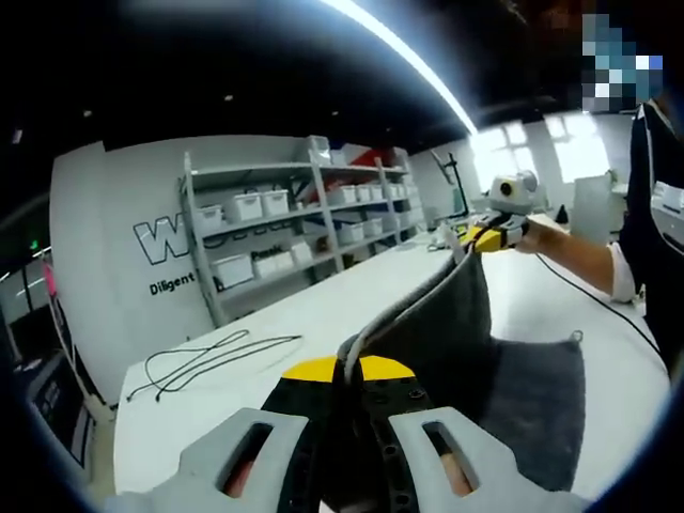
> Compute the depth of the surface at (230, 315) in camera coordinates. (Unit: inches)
The surface at (230, 315) sits about 87in away.
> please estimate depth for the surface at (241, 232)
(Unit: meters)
2.51m or so.
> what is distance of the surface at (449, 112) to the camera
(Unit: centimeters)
Close to 362cm.
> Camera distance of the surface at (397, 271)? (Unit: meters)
Estimated at 0.95m.
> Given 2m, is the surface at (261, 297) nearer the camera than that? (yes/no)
No
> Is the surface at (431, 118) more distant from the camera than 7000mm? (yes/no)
No
